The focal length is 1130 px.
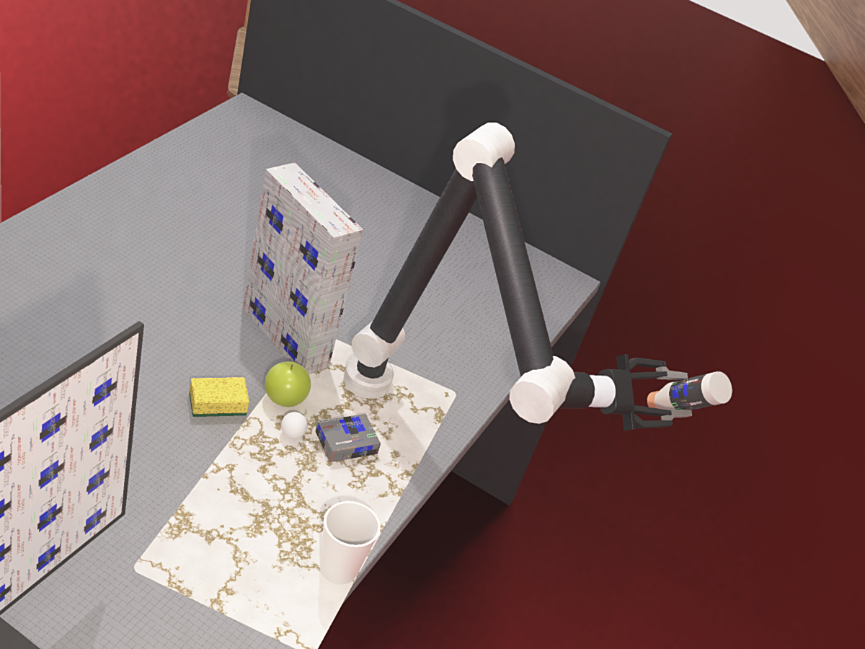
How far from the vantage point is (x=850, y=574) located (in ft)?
9.690

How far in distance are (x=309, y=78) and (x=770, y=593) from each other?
1684 mm

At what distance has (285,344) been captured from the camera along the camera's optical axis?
197.9cm

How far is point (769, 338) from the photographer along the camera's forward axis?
3664mm

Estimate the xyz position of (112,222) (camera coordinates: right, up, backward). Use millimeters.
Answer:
(-610, 194, -2157)

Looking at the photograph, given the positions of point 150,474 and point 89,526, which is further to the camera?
point 150,474

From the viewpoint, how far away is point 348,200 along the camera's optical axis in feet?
7.864

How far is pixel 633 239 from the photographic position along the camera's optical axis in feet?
12.843

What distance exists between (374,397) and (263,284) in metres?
0.277

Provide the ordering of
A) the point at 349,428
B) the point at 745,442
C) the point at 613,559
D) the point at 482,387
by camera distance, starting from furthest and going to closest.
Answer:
1. the point at 745,442
2. the point at 613,559
3. the point at 482,387
4. the point at 349,428

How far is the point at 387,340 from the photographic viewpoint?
1.893 metres

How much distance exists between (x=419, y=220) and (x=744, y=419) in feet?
4.631

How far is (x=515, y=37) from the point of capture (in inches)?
192.83

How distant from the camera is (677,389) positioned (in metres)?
1.641

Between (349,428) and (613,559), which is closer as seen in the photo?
(349,428)

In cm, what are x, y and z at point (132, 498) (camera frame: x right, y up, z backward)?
(-44.6, -25.9, -168.6)

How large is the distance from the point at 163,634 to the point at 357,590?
1050mm

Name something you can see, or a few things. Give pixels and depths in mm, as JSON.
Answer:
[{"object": "bottle", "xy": [693, 393], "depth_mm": 1615}, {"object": "ball", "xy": [294, 425], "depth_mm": 1824}]
